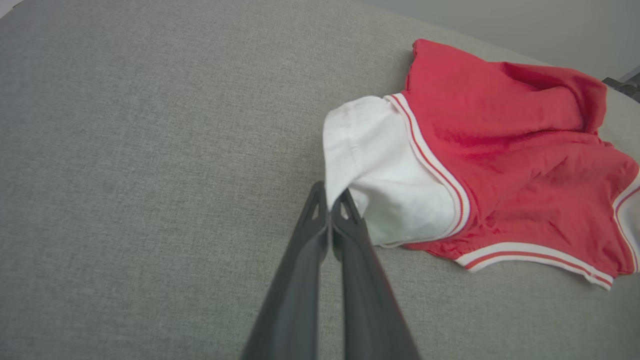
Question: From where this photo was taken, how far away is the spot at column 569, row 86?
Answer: 26.4 centimetres

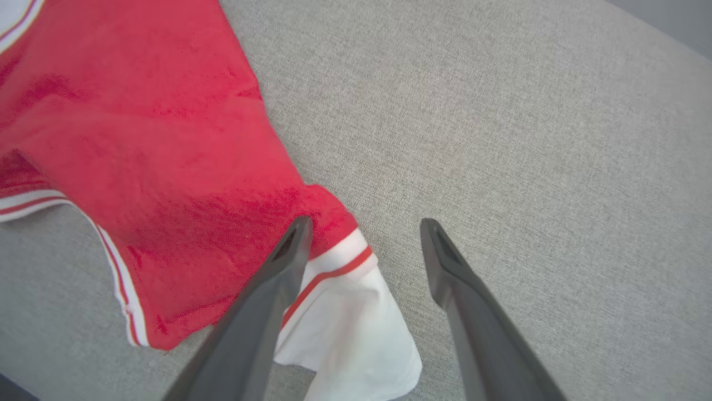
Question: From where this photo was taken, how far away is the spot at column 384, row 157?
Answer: 17.3 centimetres

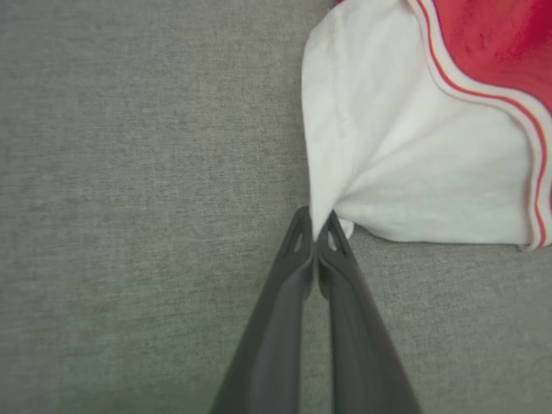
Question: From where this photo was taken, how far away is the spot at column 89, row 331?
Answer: 10.1 centimetres

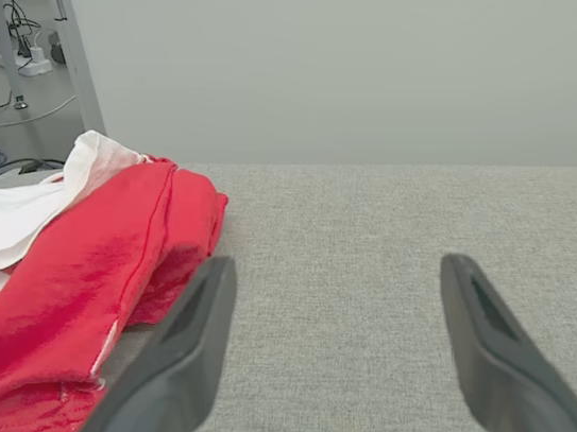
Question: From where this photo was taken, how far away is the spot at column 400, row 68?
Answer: 63.7 centimetres

